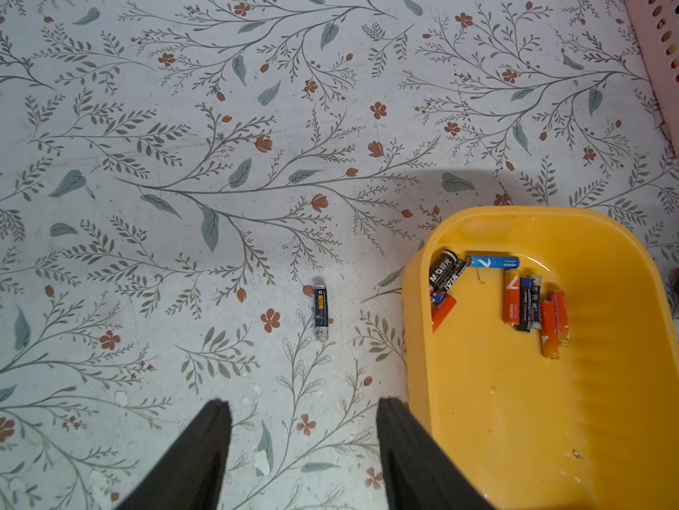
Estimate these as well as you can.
Give an estimate of the distance between the black battery at column 321, row 313 and the spot at pixel column 306, row 168. (in centimetres)
Answer: 12.3 cm
How far apart are the spot at pixel column 240, row 349 and the spot at pixel column 56, row 347 in real space, point to point? (in centimetres)
Answer: 14.2 cm
What's the z-distance of the spot at pixel column 507, row 426 from the camera? (in centimetres)
Answer: 23.6 cm
delta depth the spot at pixel column 402, row 138 vs the spot at pixel column 440, row 319? (in centimetres)
Answer: 3.8 cm
Where along the depth axis is the black battery at column 321, row 313, counting from the camera? (in centimetres)
Answer: 22.9 cm
Please report the distance between the lens and the spot at pixel column 306, row 168. (in centimetres)
Answer: 25.9 cm
From this vantage point, how far off is the spot at pixel column 56, row 347? (in centimetres)
Answer: 20.1 cm
Give the 3D distance separating the spot at pixel column 114, row 236 and the spot at pixel column 440, row 319. (in centimetres)
Answer: 27.8 cm
